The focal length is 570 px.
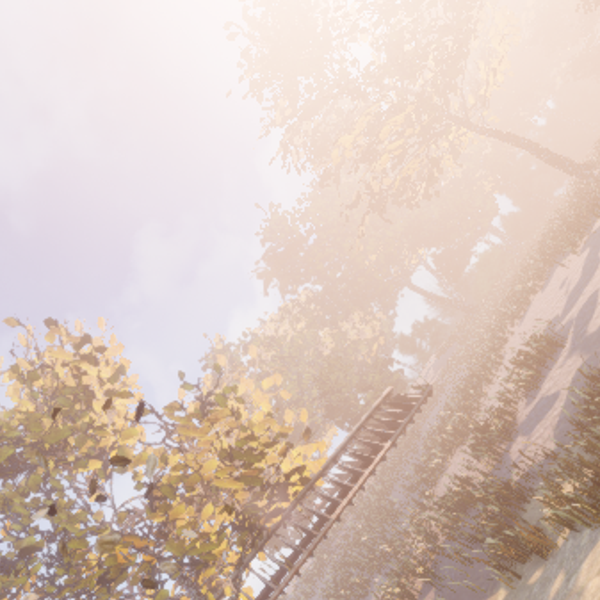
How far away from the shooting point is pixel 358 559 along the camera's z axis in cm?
4238

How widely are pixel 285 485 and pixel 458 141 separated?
35.0m

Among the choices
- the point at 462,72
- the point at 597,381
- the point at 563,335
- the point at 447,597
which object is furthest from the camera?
the point at 462,72

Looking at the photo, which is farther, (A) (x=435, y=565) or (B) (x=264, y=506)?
(A) (x=435, y=565)

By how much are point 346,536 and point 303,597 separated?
8.35 meters

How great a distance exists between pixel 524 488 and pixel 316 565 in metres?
48.6

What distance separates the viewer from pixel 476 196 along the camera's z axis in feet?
238

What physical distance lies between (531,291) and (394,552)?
763 inches

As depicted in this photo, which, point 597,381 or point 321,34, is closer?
point 597,381

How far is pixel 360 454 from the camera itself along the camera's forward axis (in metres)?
25.7

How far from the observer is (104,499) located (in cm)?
835

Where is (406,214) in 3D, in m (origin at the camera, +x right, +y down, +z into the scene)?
(13.28, -10.13, 75.53)

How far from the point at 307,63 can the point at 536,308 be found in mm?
23286

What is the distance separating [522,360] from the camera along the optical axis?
28.8 m

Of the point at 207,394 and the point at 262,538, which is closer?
the point at 207,394

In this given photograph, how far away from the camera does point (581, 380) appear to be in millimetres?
21461

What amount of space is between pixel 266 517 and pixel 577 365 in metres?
13.6

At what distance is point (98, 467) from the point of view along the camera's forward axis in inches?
882

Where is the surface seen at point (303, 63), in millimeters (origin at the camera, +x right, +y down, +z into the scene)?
(53, -16519, 43807)

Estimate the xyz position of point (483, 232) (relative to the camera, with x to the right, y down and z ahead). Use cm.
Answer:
(2368, -808, 7799)

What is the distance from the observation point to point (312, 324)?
7612 centimetres

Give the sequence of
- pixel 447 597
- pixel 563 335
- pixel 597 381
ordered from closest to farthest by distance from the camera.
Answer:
pixel 597 381
pixel 447 597
pixel 563 335

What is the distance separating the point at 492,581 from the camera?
18.2 meters
